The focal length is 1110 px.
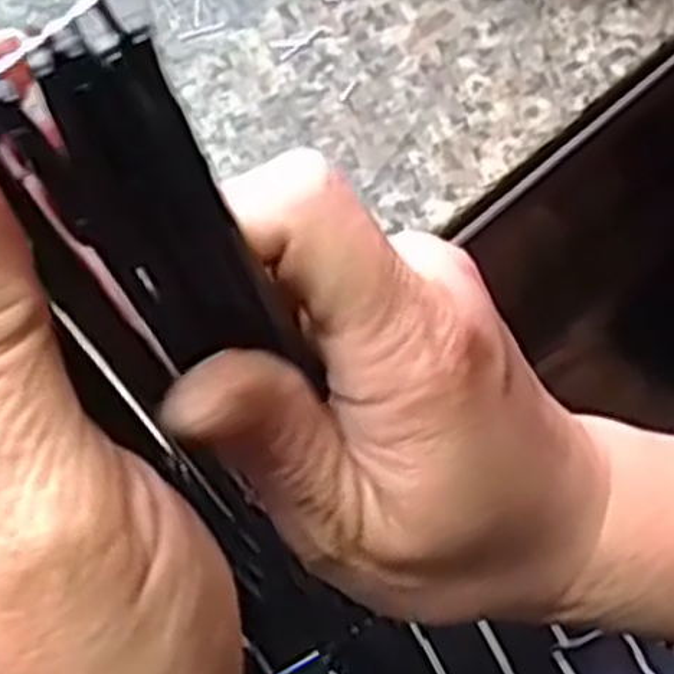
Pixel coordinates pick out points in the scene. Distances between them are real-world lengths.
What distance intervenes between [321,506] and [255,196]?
57mm

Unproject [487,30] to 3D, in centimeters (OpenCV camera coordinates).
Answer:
(4.8, -9.8, 34.8)

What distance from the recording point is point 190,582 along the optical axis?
0.502 ft

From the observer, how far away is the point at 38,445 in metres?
0.140

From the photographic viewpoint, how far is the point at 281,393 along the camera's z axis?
0.186m

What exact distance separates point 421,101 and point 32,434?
9.03 inches

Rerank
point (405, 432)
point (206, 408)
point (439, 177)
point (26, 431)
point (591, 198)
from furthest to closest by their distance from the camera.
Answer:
point (591, 198), point (439, 177), point (405, 432), point (206, 408), point (26, 431)

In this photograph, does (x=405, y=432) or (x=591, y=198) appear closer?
(x=405, y=432)

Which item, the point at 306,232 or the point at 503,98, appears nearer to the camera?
the point at 306,232

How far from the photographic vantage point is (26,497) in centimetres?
13.8

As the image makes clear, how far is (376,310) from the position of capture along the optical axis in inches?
7.40

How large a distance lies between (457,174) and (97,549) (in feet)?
0.723

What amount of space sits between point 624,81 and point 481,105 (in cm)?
4.7

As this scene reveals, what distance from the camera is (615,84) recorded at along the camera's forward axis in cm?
34.4

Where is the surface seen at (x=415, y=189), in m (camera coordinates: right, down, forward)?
(0.024, -0.045, 0.336)

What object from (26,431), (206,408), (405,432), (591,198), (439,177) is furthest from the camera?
(591,198)

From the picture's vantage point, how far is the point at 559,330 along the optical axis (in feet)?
3.669

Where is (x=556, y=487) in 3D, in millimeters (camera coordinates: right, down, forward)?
(45, 31, 225)

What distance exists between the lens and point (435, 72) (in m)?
0.345

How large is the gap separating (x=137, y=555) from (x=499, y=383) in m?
0.083

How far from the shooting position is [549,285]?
1.109 metres
